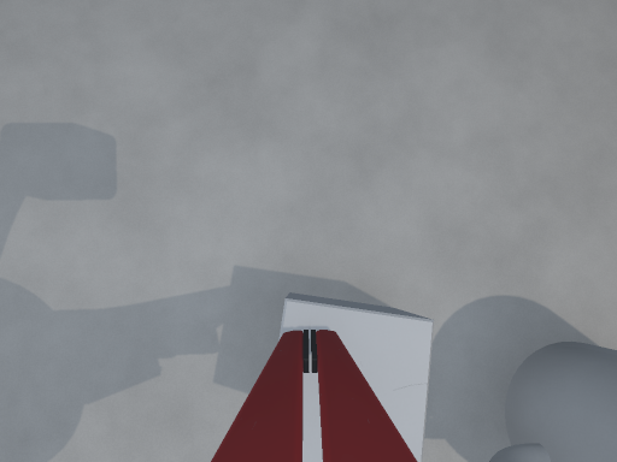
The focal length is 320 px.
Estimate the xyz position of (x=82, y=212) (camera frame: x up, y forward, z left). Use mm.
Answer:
(11, 184, 128)

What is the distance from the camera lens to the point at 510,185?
0.19 meters

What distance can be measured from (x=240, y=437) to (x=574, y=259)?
0.20 metres

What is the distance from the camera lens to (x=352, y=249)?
184mm

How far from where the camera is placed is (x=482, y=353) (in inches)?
6.98

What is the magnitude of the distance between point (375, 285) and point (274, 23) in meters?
0.17

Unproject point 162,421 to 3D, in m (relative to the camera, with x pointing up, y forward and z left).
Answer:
(-0.099, 0.168, 0.076)

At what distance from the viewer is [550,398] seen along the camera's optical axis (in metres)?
0.15

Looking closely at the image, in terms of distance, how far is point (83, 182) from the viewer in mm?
186

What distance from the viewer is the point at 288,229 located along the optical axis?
18.5cm

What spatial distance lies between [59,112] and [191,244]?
0.372 ft

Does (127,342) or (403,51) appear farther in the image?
(403,51)

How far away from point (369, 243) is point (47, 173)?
0.19 meters

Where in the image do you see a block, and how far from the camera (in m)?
(377, 354), 0.121 m

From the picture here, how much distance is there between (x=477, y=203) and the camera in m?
0.19

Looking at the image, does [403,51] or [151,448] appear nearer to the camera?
[151,448]

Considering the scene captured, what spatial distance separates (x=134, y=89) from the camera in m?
0.20

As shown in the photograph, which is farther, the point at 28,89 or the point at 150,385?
the point at 28,89
